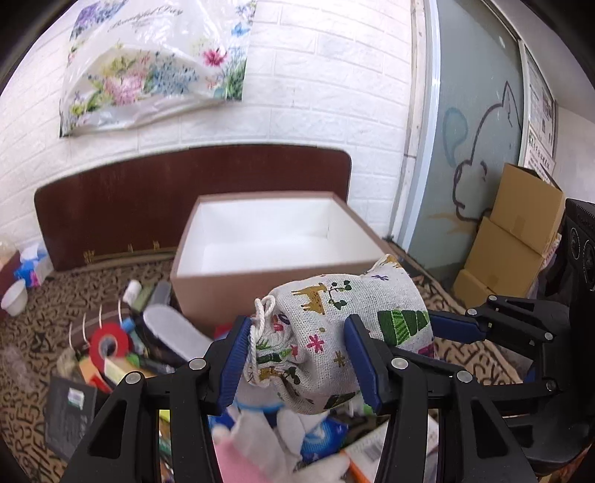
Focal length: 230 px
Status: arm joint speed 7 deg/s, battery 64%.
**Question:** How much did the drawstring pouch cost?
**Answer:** Can't tell from the photo.

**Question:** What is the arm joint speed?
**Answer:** The arm joint speed is 7 deg/s.

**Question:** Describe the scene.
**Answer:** A black gripper with blue finger pads is in front of a cluttered surface covered in patterned fabric. An open, empty box with a white interior sits behind the clutter, against a dark brown panel and a white brick wall. Cardboard boxes are stacked on the right near a frosted glass panel.

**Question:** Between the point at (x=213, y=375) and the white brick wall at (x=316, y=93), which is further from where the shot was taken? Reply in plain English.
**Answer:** The white brick wall at (x=316, y=93).

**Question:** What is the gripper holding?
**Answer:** It is holding a patterned fabric drawstring pouch.

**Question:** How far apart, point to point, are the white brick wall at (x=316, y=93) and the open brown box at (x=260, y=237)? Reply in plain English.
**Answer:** Somewhere around 35.8 centimeters.

